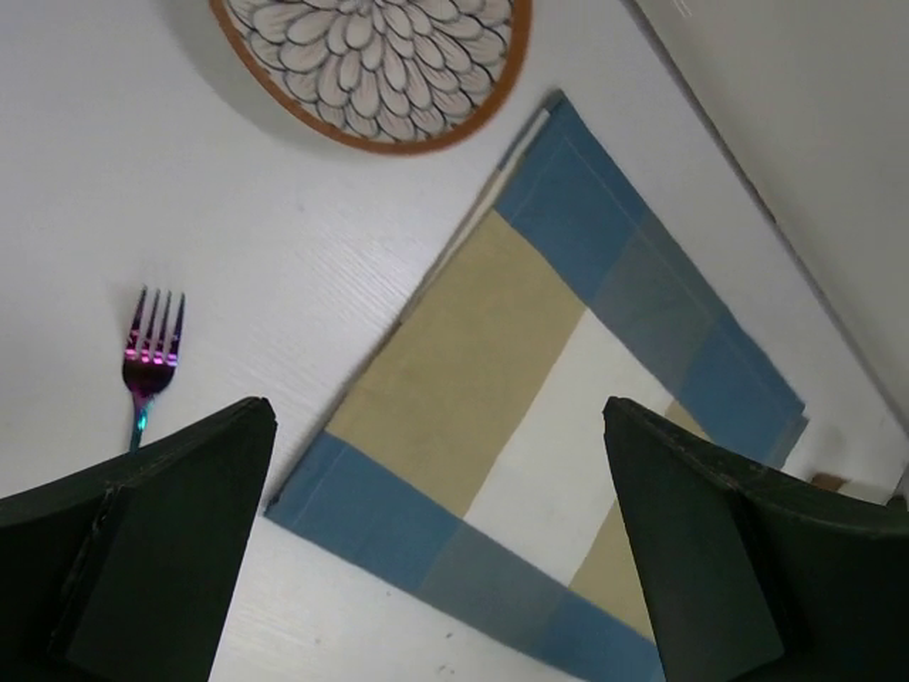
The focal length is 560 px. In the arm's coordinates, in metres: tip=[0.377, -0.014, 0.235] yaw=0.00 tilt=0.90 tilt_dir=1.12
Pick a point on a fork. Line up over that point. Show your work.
Fork: pixel (149, 368)
Where the gripper would land: (275, 344)
Error right in the image ~ -0.070 m
Error up in the image ~ -0.010 m
Image right, in the arm's axes = (cos(yaw), sin(yaw)) = (cos(0.00), sin(0.00)) = (1.000, 0.000)
Image up, in the arm's axes = (-sin(yaw), cos(yaw)) = (0.000, 1.000)
Move = error right * image right + error up * image up = -0.070 * (1.000, 0.000) + (-0.010) * (0.000, 1.000) = (-0.070, -0.010) m
Goal = tip + move = (0.377, -0.014) + (-0.070, -0.010) = (0.307, -0.024) m
Distance to move = sqrt((-0.070)**2 + (-0.010)**2) = 0.071 m
Lined up to begin with (within 0.02 m)? 0.071 >= 0.02, so no
